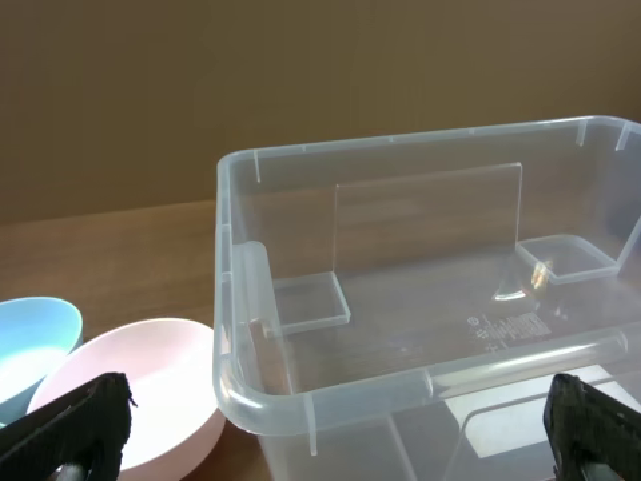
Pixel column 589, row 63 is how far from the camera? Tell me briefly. Depth: 61.1 cm.
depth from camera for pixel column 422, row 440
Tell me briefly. Depth: 18.8 cm.
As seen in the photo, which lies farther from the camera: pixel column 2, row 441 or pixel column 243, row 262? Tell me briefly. It's pixel column 243, row 262.
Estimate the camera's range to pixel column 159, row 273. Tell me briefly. Close to 46.5 cm.
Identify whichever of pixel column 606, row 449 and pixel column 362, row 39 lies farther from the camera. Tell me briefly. Pixel column 362, row 39 is deeper.
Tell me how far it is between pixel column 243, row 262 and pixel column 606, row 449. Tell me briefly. I get 20.7 cm.
